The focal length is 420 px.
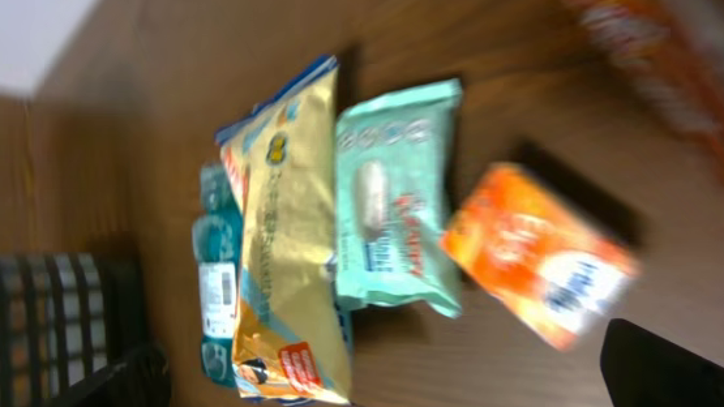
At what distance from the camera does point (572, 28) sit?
0.190m

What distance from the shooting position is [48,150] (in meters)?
0.740

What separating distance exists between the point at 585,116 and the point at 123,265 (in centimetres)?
49.4

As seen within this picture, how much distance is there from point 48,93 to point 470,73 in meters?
0.797

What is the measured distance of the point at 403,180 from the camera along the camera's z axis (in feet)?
0.714

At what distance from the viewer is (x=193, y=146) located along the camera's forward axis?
412 mm

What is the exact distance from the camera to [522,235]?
18.0cm

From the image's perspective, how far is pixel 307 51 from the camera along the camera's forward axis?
12.07 inches

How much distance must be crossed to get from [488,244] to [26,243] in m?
0.892

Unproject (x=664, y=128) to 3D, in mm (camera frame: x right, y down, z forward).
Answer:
(121, -30, 165)

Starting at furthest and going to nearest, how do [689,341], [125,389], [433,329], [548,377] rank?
[433,329] > [548,377] > [689,341] > [125,389]

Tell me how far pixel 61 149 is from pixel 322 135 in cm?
64.1

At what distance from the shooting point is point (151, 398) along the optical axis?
8.5 centimetres

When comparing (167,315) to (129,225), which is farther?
(129,225)

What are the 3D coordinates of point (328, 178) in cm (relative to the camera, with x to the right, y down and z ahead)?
(-1.9, -1.5, 24.7)

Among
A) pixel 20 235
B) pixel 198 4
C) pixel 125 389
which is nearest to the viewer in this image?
pixel 125 389

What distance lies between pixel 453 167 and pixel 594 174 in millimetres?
70

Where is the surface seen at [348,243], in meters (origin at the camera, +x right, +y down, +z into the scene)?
(-0.007, 0.022, 0.233)

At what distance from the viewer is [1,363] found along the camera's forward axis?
38.5 centimetres

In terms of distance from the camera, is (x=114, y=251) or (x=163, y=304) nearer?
(x=163, y=304)

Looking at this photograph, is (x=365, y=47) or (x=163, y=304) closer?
(x=365, y=47)

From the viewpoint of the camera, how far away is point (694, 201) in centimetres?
15.8

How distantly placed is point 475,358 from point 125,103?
503mm
